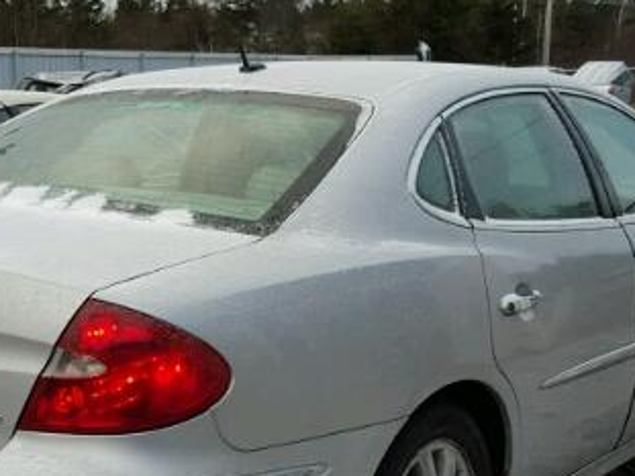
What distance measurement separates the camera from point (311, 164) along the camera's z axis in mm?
2892

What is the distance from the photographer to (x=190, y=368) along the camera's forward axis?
2253 millimetres

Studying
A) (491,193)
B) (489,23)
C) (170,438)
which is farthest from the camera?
(489,23)

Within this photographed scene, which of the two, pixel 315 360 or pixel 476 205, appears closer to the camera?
pixel 315 360

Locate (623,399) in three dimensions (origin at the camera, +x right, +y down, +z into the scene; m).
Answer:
(0.92, 0.49, 3.71)

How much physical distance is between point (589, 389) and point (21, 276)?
180 centimetres

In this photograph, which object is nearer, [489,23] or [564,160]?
[564,160]

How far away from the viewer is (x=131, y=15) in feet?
231

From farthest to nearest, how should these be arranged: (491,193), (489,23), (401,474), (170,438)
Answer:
(489,23) > (491,193) > (401,474) > (170,438)

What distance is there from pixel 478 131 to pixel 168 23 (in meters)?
65.6

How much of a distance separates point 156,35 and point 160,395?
61892mm

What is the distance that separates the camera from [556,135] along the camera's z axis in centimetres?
377

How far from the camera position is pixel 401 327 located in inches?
106

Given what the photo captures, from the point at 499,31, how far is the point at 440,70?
5910cm

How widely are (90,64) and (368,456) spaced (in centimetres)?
2157

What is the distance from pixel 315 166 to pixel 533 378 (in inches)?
32.6

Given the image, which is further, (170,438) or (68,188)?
(68,188)

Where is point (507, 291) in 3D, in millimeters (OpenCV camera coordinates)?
(473, 134, 3075)

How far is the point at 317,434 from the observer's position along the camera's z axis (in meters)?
2.45

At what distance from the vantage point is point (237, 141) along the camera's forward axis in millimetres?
3066

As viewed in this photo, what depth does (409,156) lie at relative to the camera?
3.01 meters

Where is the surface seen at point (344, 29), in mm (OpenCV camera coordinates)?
(1242, -10022, 59755)

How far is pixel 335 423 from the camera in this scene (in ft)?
8.20
